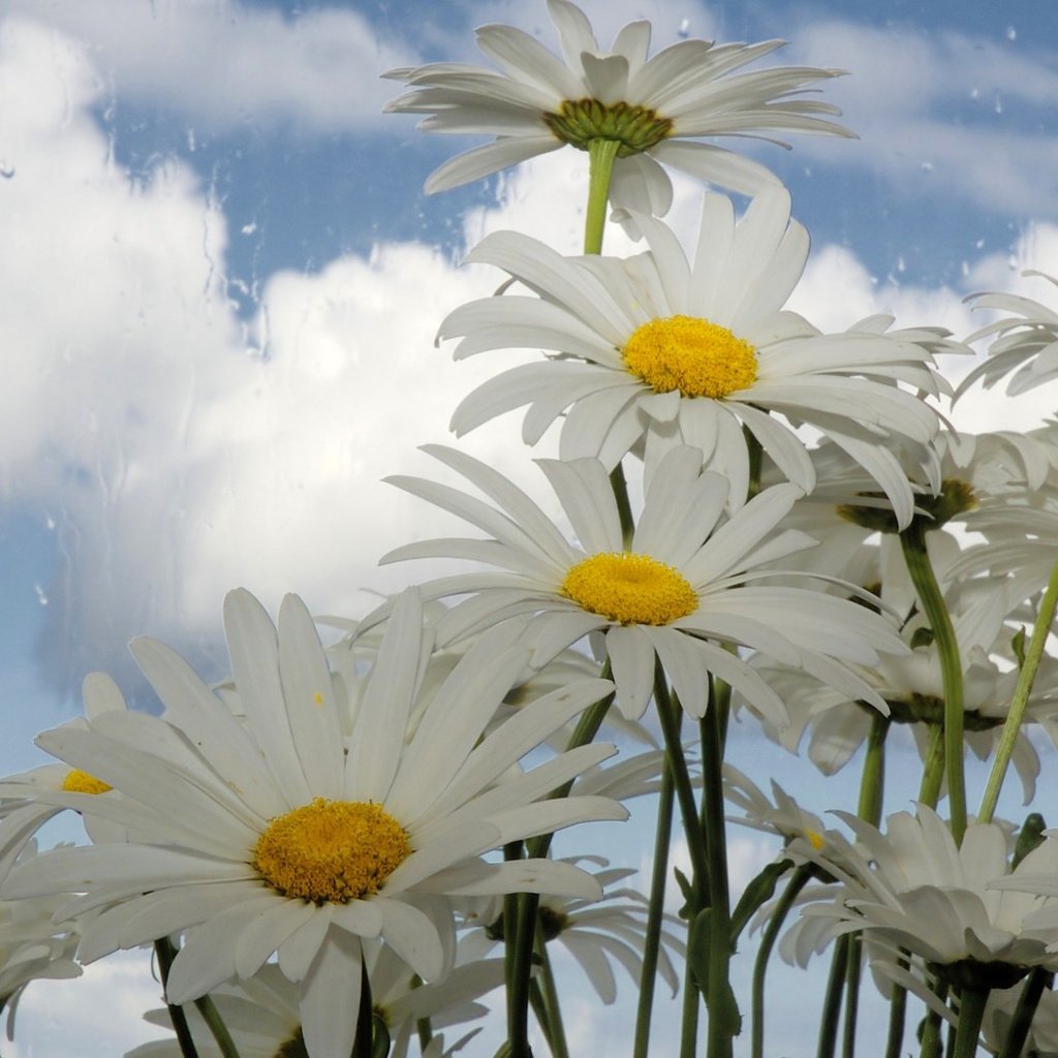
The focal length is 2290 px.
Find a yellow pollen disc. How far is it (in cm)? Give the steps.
Position in the image: (332, 849)
Edge pixels: (253, 861), (407, 841)
Apparent size = sqrt((407 - 253)^2 + (861 - 841)^2) = 155 px
Physical size ≈ 2.4 cm
Distance = focal length * physical size / apparent size = 2290 * 2.4 / 155 = 35.5 cm
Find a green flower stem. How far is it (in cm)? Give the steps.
Position in the image: (948, 671)
Edge pixels: (920, 525), (961, 842)
Apparent size = sqrt((961 - 920)^2 + (842 - 525)^2) = 320 px
Physical size ≈ 5.9 cm
Distance = focal length * physical size / apparent size = 2290 * 5.9 / 320 = 42.2 cm
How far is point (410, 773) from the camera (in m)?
0.364
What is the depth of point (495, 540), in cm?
41.1
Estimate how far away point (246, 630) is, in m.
0.368
